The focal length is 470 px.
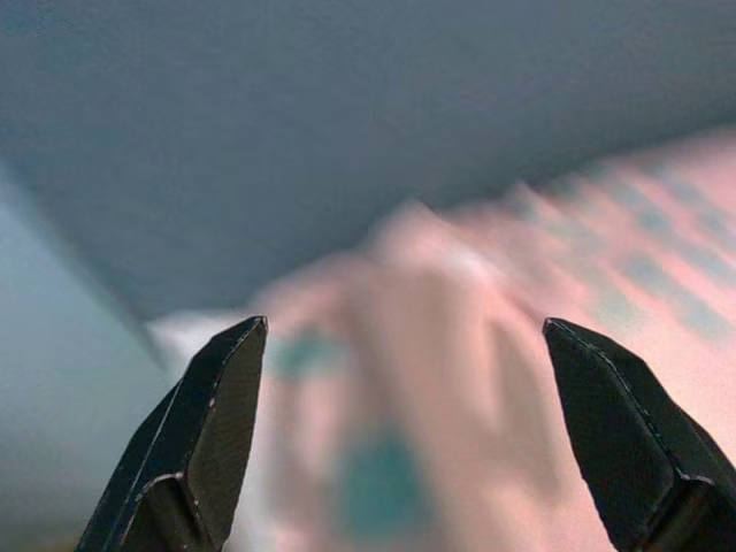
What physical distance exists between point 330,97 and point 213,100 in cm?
5.1

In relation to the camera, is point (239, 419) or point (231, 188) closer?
point (239, 419)

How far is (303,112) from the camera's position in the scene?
208mm

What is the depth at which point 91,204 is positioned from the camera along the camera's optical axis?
203mm

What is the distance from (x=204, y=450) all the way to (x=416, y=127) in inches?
7.70

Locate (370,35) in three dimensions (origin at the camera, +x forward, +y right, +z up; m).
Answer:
(0.197, 0.001, 0.100)

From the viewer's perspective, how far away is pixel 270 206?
0.763 feet

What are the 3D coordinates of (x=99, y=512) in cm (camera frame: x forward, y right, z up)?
(6.5, -3.8, -3.4)

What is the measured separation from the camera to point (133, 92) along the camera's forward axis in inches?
7.07

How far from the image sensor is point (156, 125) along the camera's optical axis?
0.627ft

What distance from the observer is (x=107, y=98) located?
0.178 meters

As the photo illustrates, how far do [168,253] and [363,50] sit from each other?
134 mm

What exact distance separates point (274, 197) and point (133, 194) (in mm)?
63

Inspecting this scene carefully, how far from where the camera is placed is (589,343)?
9.6cm

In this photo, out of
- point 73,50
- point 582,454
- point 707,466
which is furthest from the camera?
point 73,50

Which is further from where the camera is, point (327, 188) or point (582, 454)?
point (327, 188)

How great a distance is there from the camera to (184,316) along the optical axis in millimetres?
261
